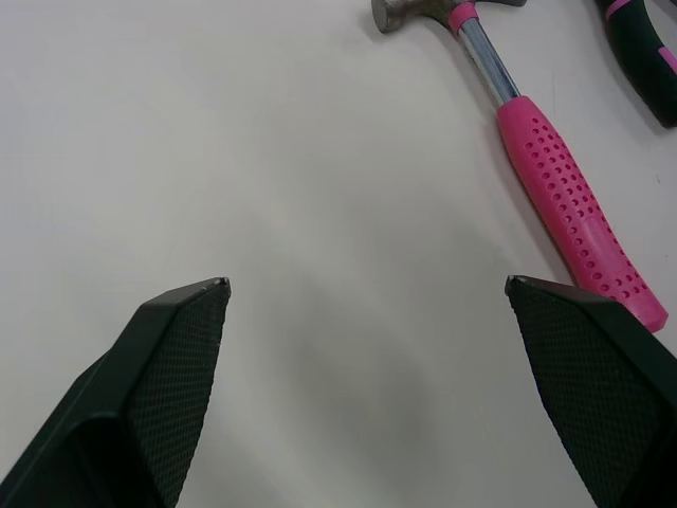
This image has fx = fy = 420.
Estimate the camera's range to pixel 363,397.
0.147 m

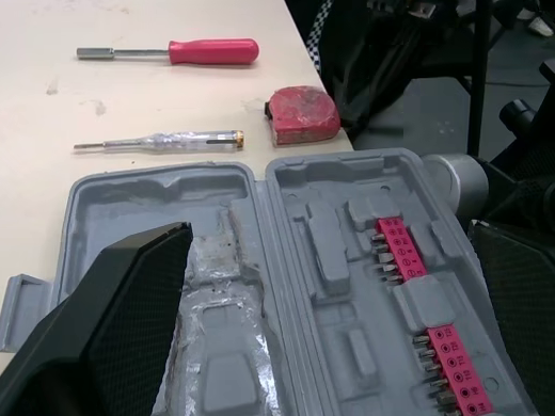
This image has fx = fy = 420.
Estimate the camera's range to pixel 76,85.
0.401 m

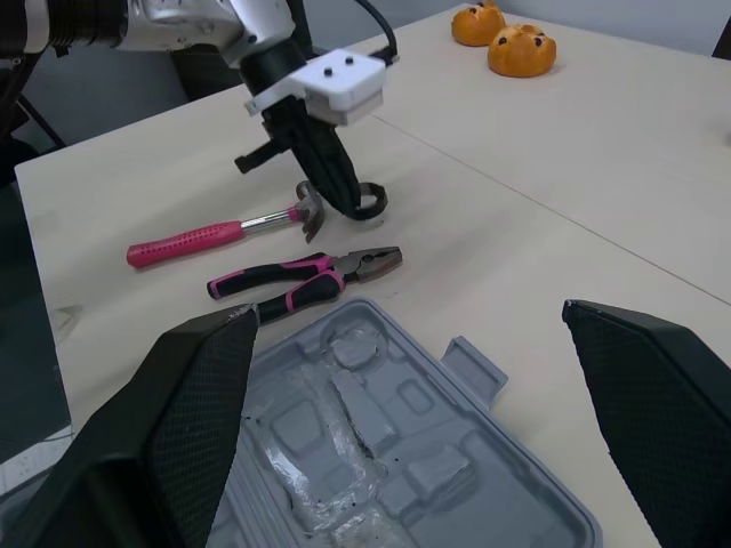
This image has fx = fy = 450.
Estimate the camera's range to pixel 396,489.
0.231 m

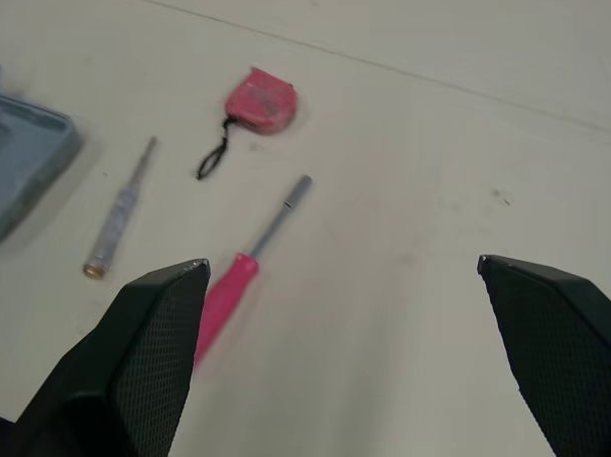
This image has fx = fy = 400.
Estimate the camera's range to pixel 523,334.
0.083 m

